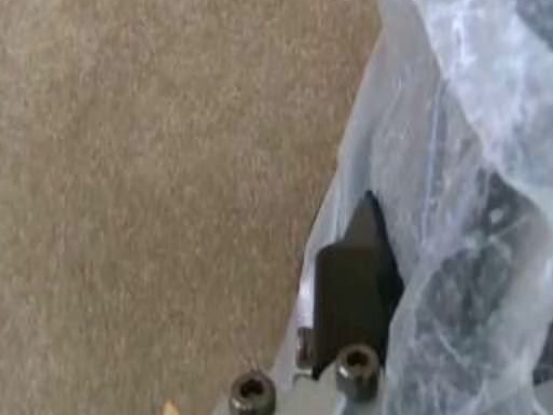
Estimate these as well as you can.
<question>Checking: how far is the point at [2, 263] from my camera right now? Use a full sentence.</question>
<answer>The camera depth at the point at [2, 263] is 42.3cm.</answer>
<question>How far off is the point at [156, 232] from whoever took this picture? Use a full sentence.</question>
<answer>The estimated depth of the point at [156, 232] from the camera is 41.9cm.</answer>
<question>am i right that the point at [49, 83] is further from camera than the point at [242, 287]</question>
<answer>Yes</answer>
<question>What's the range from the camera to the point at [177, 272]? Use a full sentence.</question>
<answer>Measured from the camera, the point at [177, 272] is 40.9cm away.</answer>
